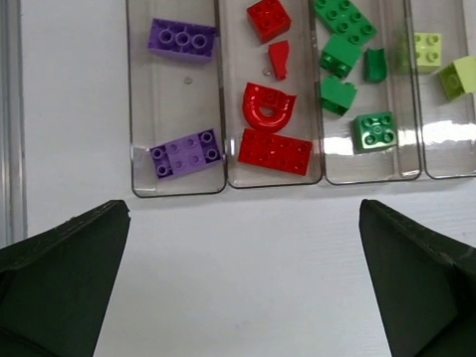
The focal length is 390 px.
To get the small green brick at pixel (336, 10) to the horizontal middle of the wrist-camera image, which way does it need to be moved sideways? left
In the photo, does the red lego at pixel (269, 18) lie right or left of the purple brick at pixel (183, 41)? right
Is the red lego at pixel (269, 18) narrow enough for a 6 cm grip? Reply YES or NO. YES
